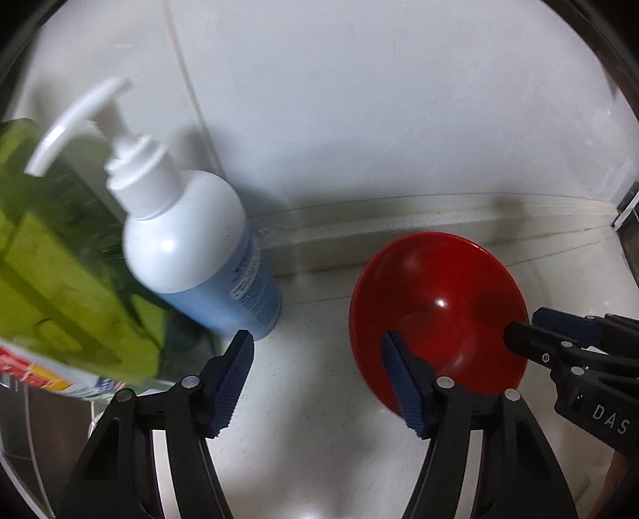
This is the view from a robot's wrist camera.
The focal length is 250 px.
[request] Depth ordering question: the pump bottle seen at x=207, y=255 in front of the red bowl seen at x=438, y=307 relative to the camera?
[reply] yes
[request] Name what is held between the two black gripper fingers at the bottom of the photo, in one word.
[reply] Nothing
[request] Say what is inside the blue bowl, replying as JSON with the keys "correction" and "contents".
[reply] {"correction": "The bowl is red, not blue.", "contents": "empty"}
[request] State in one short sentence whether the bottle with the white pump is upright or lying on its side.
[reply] The bottle is standing upright.
[request] Which has the larger depth value, the spot at x=452, y=106 or the spot at x=306, y=433?
[reply] The spot at x=306, y=433 is more distant.
